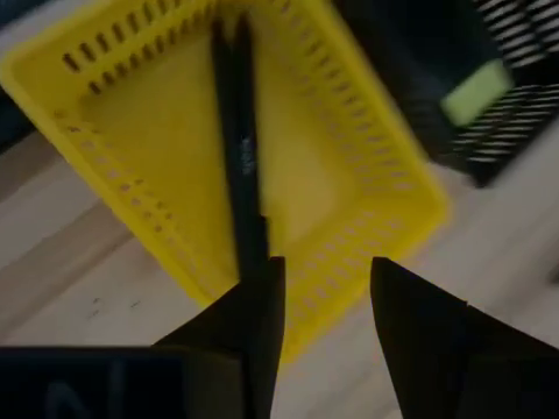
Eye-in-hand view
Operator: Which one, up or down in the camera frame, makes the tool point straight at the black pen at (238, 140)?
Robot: up
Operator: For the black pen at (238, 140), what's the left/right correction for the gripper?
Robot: left: 0.041 m
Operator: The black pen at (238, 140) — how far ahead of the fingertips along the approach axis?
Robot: roughly 0.092 m
